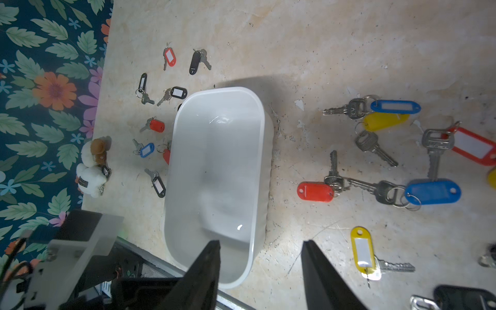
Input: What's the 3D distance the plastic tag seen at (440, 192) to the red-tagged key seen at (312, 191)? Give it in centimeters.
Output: Roughly 12.9 cm
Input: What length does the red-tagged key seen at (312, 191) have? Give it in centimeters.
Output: Roughly 4.7 cm
